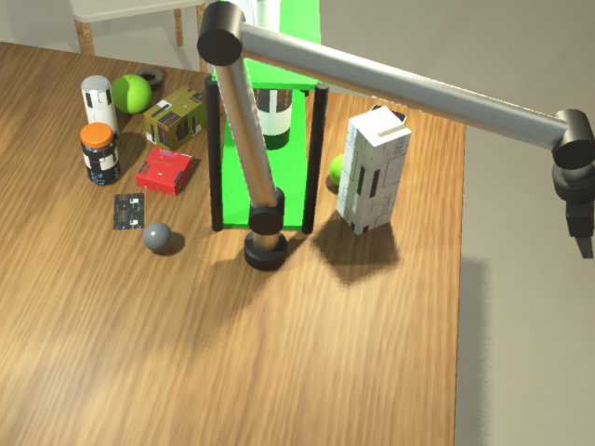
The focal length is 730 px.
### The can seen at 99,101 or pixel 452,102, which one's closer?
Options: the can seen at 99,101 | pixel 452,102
pixel 452,102

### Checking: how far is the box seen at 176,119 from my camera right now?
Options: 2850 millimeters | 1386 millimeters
1386 millimeters

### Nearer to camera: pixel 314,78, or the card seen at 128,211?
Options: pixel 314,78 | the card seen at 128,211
pixel 314,78

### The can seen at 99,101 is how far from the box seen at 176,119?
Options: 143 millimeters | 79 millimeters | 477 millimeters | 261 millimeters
143 millimeters

